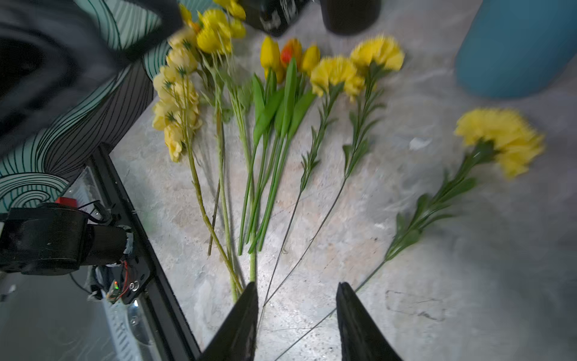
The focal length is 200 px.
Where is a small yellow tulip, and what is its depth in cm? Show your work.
Pixel: (311, 58)
Endpoints: (303, 72), (317, 47)
Apparent size = √((317 − 303)² + (72 − 47)²) = 29 px
Real size ≈ 4.6 cm
Depth = focal length × real size ÷ apparent size = 200 × 4.6 ÷ 29 = 31.7 cm
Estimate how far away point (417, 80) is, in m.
0.29
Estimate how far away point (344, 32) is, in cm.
35.7
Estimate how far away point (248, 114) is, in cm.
38.5
